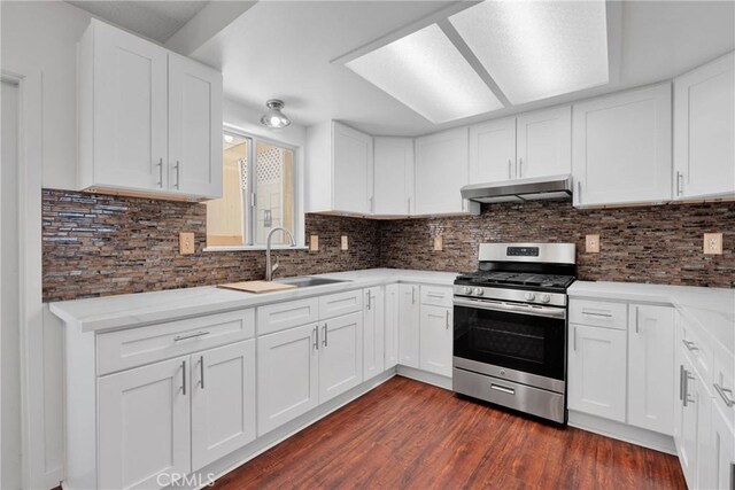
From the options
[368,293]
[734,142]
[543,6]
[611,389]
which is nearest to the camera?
[543,6]

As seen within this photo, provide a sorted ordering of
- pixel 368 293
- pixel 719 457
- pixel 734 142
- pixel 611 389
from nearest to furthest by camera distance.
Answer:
1. pixel 719 457
2. pixel 734 142
3. pixel 611 389
4. pixel 368 293

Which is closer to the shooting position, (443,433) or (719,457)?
(719,457)

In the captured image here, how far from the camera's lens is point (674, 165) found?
213 centimetres

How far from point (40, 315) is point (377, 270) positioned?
8.45ft

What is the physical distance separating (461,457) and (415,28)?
224 cm

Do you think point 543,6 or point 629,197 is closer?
point 543,6

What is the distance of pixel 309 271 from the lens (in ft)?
10.0

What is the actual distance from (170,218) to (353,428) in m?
1.75

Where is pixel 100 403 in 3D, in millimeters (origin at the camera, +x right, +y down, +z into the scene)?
(-1035, 615, 1348)

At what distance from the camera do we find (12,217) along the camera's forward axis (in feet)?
5.27

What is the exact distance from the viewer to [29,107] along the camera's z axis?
159cm

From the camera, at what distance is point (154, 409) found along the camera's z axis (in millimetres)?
1495

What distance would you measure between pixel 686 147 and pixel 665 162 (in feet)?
0.47

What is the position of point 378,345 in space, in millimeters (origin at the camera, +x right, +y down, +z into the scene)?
(89, 826, 2840)

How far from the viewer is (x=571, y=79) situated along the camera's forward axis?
2150mm

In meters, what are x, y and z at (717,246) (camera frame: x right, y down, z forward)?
(2.21, 0.01, 2.20)

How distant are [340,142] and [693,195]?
93.5 inches

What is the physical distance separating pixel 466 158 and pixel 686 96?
1.40 meters

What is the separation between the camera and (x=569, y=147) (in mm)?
2500

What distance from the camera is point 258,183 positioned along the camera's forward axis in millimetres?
2811

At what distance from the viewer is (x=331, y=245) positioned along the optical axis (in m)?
3.29

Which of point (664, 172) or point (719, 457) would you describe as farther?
point (664, 172)
